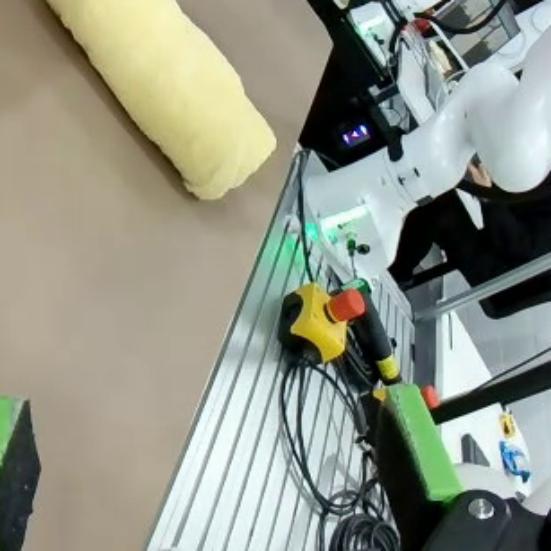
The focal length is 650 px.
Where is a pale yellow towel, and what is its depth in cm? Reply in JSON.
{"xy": [173, 81], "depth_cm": 46.1}
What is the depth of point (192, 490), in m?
0.574
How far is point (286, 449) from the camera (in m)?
0.723
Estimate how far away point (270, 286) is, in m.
0.855
